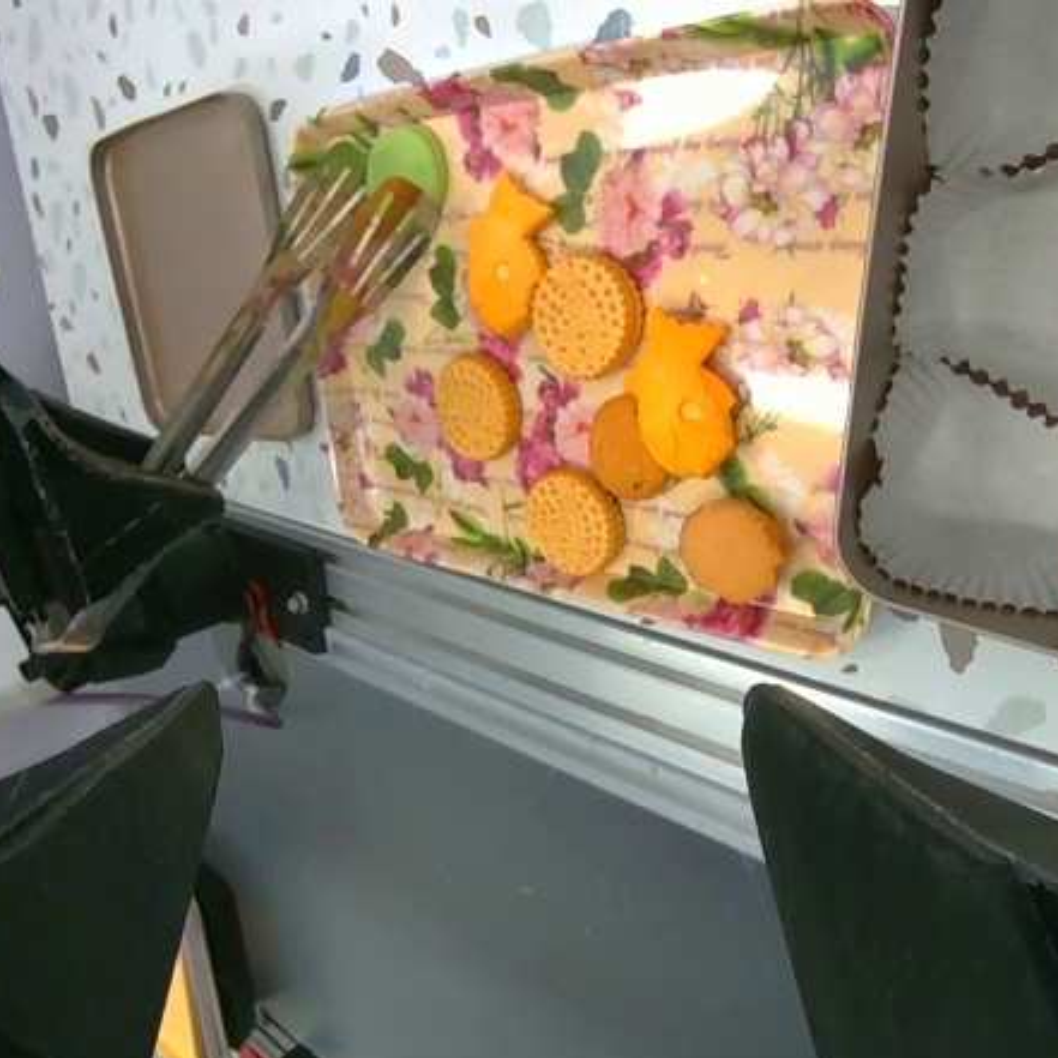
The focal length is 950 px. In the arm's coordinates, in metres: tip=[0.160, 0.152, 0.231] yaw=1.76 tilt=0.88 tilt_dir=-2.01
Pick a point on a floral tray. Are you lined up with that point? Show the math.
Floral tray: at (701, 154)
Spot straight below the gripper: (965, 452)
Gap right in the picture ≈ -0.106 m
Gap up in the picture ≈ 0.084 m
Picture right, in the arm's axes = (cos(yaw), sin(yaw)) = (cos(1.76), sin(1.76)) = (-0.188, 0.982)
Picture up, in the arm's axes = (-sin(yaw), cos(yaw)) = (-0.982, -0.188)
Move = gap right × picture right + gap up × picture up = -0.106 × (-0.188, 0.982) + 0.084 × (-0.982, -0.188) = (-0.063, -0.120) m
Goal = tip + move = (0.160, 0.152) + (-0.063, -0.120) = (0.097, 0.032) m
Length of the move = √((-0.063)² + (-0.120)²) = 0.136 m
Lined up (within 0.02 m)? 0.136 ≥ 0.02, so no
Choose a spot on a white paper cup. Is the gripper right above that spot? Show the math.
White paper cup: at (968, 517)
Spot straight below the gripper: (965, 452)
Gap right in the picture ≈ 0.003 m
Gap up in the picture ≈ -0.021 m
Picture right, in the arm's axes = (cos(yaw), sin(yaw)) = (cos(1.76), sin(1.76)) = (-0.188, 0.982)
Picture up, in the arm's axes = (-sin(yaw), cos(yaw)) = (-0.982, -0.188)
Move = gap right × picture right + gap up × picture up = 0.003 × (-0.188, 0.982) + (-0.021) × (-0.982, -0.188) = (0.020, 0.007) m
Goal = tip + move = (0.160, 0.152) + (0.020, 0.007) = (0.180, 0.159) m
Length of the move = √(0.020² + 0.007²) = 0.021 m
Lined up (within 0.02 m)? 0.021 ≥ 0.02, so no
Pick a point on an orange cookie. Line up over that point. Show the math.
Orange cookie: at (584, 298)
Spot straight below the gripper: (965, 452)
Gap right in the picture ≈ -0.146 m
Gap up in the picture ≈ 0.034 m
Picture right, in the arm's axes = (cos(yaw), sin(yaw)) = (cos(1.76), sin(1.76)) = (-0.188, 0.982)
Picture up, in the arm's axes = (-sin(yaw), cos(yaw)) = (-0.982, -0.188)
Move = gap right × picture right + gap up × picture up = -0.146 × (-0.188, 0.982) + 0.034 × (-0.982, -0.188) = (-0.006, -0.150) m
Goal = tip + move = (0.160, 0.152) + (-0.006, -0.150) = (0.154, 0.002) m
Length of the move = √((-0.006)² + (-0.150)²) = 0.150 m
Already lined up (within 0.02 m)? 0.150 ≥ 0.02, so no
